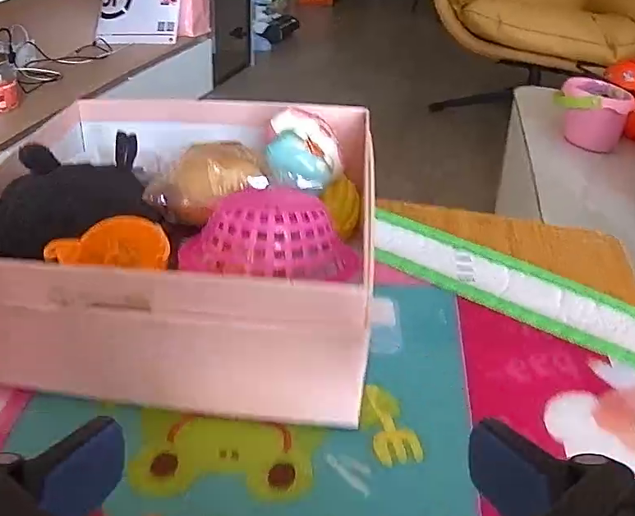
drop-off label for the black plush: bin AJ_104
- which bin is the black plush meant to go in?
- bin AJ_104
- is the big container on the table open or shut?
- open
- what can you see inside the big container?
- a black fuzzy toy, an orange plastic toy, a pink basket, a tan round thing in clear wrap, a blue and white thing and something yellow
- Is the pale blue toy seen at <298, 157> less than 400 mm out from the lens?
- yes
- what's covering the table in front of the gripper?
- a colourful mat with cartoon pictures
- The small pink bucket seen at <595, 122> is how far from the black plush toy seen at <73, 209>? A rough figure will do.
- 791 mm
